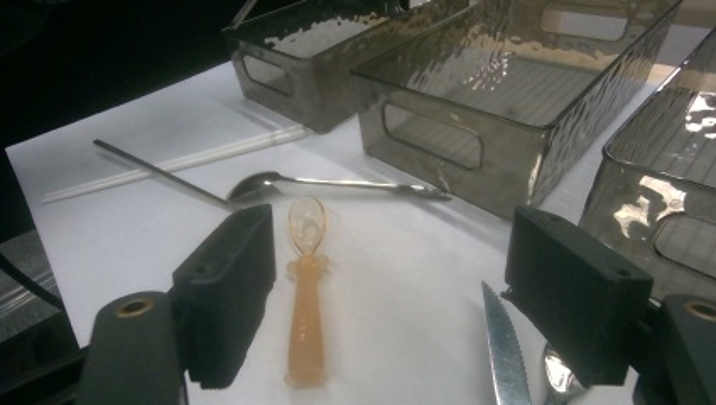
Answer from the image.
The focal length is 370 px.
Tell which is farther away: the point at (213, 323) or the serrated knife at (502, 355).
The serrated knife at (502, 355).

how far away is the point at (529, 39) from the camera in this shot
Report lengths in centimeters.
Around 41.5cm.

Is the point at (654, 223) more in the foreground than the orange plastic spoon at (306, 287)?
Yes.

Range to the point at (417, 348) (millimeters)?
Around 194mm.

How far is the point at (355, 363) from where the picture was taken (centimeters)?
Around 19.2cm.

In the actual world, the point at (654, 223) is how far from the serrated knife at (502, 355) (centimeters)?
Around 9.4cm.

